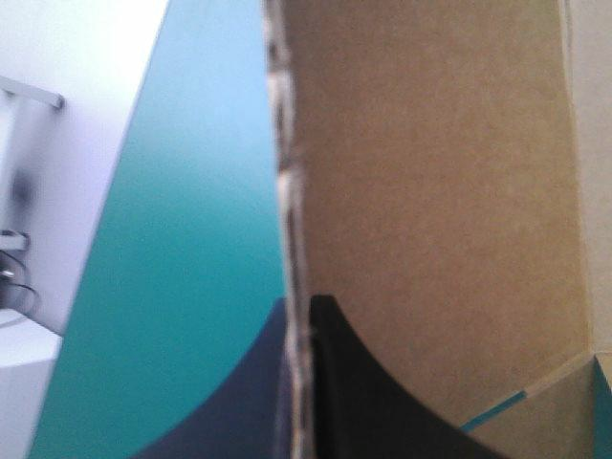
camera range to point [368, 408]:
7.0 cm.
point [263, 397] z-depth:
7.4 cm.
distance camera to point [340, 332]:
9.6 cm.
depth reading for point [219, 445]:
6.1 cm.
depth to point [274, 440]:
6.1 cm.
extra camera distance point [153, 417] compared to point [356, 387]:
36.9 cm.
